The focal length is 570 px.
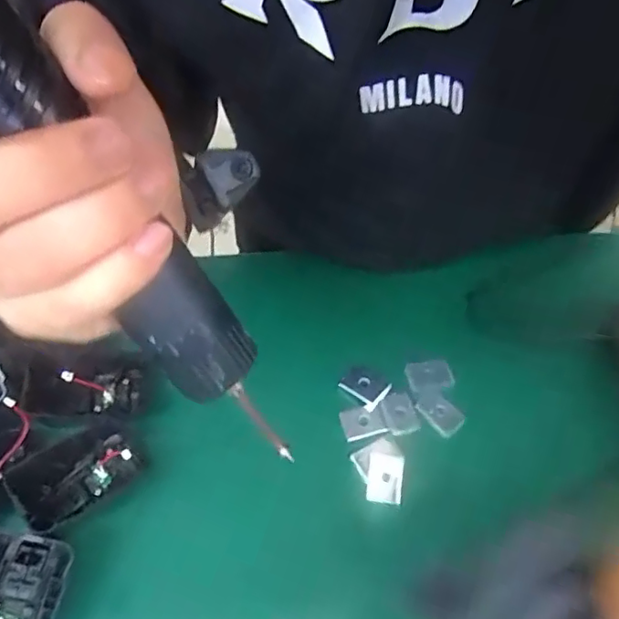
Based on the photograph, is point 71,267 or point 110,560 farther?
point 110,560

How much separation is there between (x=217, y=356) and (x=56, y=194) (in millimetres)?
78

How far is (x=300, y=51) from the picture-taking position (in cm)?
26.0

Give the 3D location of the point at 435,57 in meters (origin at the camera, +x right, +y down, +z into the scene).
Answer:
(0.059, -0.118, 0.264)

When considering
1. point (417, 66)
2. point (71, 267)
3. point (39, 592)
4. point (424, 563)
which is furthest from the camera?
point (424, 563)

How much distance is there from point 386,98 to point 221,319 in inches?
5.95

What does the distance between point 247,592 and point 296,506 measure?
57 mm

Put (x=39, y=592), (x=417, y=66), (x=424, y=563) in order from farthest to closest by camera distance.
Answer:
1. (x=424, y=563)
2. (x=39, y=592)
3. (x=417, y=66)

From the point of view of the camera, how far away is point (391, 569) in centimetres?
33.5

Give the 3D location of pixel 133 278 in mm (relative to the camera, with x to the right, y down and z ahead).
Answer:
(-55, -9, 176)

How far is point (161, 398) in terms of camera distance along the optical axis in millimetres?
359

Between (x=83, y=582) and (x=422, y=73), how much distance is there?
32.2 cm

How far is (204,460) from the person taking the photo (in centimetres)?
36.2

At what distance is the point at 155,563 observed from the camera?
0.333m

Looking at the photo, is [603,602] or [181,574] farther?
[181,574]

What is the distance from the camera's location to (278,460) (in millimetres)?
373

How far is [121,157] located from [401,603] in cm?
28.6

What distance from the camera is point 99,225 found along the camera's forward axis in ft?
0.542

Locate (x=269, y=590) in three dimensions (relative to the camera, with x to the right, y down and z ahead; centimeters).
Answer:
(-2.4, 16.9, 34.1)

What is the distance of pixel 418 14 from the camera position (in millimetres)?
246

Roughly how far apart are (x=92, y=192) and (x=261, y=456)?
24.9 centimetres

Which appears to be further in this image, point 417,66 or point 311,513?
point 311,513

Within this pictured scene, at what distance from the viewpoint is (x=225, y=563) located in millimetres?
344
